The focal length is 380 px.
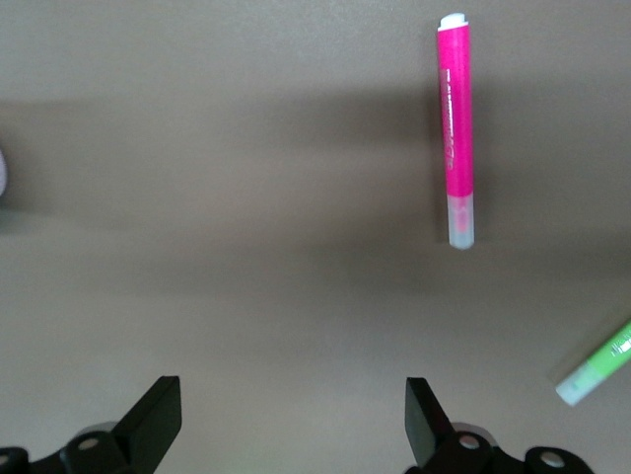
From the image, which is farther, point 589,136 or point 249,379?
point 249,379

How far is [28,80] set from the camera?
23.8 centimetres

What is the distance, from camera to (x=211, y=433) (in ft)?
1.24

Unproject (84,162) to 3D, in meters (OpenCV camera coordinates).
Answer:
(-0.160, -0.054, 0.259)

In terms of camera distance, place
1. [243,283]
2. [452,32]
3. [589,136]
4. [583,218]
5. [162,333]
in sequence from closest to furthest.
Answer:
[452,32] < [589,136] < [583,218] < [243,283] < [162,333]

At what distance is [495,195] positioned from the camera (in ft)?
0.78

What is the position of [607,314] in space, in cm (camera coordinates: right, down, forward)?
(20.5, 5.2, 26.8)

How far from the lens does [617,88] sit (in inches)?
8.10

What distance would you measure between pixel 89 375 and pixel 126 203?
7.70 inches

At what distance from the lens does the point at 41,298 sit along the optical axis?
0.32 metres

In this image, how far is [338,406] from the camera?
1.112 ft

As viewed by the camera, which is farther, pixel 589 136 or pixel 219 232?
pixel 219 232

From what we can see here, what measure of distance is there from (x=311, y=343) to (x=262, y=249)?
0.09 metres

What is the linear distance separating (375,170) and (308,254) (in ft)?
0.25

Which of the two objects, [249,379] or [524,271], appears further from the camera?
[249,379]

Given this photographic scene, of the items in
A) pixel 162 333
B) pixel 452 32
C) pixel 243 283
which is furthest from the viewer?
pixel 162 333

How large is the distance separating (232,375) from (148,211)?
0.526 ft

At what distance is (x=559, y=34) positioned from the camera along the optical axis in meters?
0.20

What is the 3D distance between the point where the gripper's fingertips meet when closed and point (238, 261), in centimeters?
13.6

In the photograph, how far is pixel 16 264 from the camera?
30.8 cm

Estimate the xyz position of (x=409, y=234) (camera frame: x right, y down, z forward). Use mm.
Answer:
(61, -5, 257)

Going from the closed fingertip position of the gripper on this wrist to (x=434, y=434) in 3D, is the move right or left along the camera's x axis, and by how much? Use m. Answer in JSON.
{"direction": "right", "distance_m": 0.045}

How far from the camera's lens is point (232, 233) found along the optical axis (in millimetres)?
272

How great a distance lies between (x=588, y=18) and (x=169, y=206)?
0.27m

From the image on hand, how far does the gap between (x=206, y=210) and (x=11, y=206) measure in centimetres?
15.3

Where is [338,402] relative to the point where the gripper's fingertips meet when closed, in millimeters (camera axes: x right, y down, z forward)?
(28, 80, 172)

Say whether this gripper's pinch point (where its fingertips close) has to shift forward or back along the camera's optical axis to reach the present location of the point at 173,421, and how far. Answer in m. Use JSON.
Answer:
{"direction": "back", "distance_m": 0.020}
